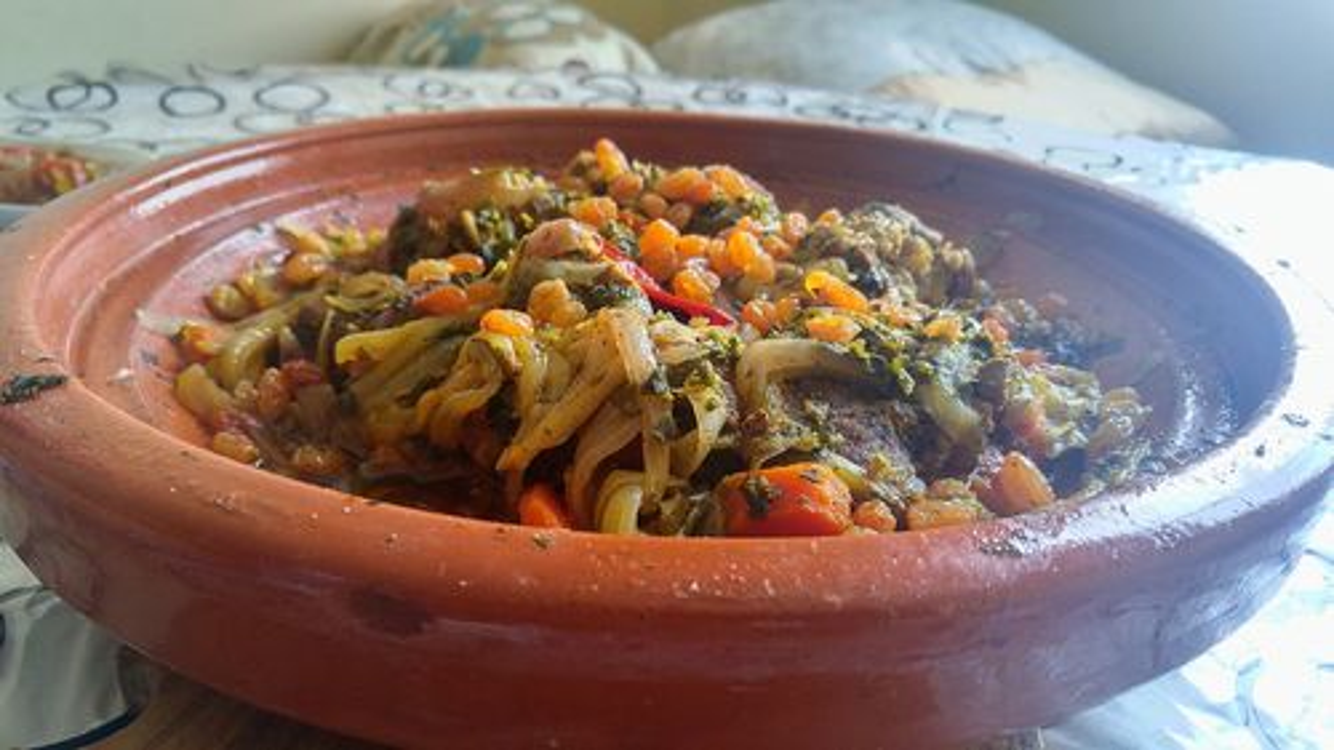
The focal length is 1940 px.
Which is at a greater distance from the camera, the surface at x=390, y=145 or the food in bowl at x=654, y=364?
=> The surface at x=390, y=145
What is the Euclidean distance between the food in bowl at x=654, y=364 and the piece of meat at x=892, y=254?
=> About 11.9 centimeters
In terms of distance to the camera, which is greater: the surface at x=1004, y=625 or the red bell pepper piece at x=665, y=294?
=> The red bell pepper piece at x=665, y=294
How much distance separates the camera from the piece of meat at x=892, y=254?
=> About 48.9 centimeters
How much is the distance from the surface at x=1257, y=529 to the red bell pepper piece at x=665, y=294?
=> About 15.4 centimeters
